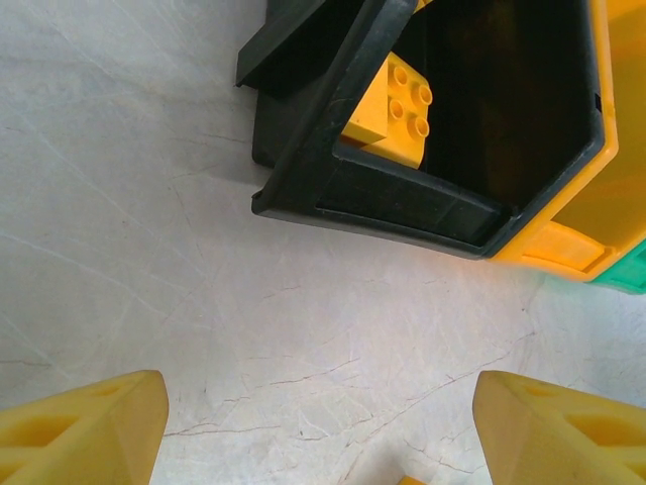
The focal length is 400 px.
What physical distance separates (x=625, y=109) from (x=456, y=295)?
165 millimetres

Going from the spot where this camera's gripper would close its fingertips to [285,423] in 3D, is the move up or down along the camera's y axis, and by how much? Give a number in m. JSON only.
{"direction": "down", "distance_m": 0.030}

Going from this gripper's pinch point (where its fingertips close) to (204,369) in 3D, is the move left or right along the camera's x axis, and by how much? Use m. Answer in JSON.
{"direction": "left", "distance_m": 0.037}

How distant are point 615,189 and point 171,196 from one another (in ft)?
0.86

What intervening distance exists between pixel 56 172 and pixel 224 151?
5.2cm

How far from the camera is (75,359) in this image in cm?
10.6

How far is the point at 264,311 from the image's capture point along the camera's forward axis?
144 mm

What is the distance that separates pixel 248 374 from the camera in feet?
0.45

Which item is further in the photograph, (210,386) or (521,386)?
(210,386)

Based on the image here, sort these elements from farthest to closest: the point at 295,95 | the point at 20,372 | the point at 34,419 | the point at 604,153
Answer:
the point at 604,153 → the point at 295,95 → the point at 20,372 → the point at 34,419

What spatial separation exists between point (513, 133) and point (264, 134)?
10.9cm

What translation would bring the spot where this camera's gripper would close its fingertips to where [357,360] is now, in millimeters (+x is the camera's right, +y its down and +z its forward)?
(16, 14, 75)

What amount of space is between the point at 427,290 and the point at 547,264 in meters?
0.07

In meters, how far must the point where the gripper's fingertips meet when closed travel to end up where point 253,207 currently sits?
0.06

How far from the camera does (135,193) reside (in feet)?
0.40

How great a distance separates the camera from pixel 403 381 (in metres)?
0.18

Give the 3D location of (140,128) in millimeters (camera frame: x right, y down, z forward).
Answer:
(-55, -36, 123)

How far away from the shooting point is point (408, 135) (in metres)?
0.17

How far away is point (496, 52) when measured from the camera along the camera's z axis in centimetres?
18.5

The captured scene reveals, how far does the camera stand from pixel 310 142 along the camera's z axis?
0.10 meters

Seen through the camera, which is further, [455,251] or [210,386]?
[455,251]

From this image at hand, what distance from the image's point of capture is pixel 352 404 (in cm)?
16.4

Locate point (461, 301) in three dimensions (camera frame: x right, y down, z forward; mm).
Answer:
(80, 32, 220)

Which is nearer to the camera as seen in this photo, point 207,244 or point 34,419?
point 34,419

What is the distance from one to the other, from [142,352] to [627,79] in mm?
310

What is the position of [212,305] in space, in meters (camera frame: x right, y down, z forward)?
(-0.035, 0.021, 0.132)

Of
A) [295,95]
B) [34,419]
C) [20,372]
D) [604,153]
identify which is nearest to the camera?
[34,419]
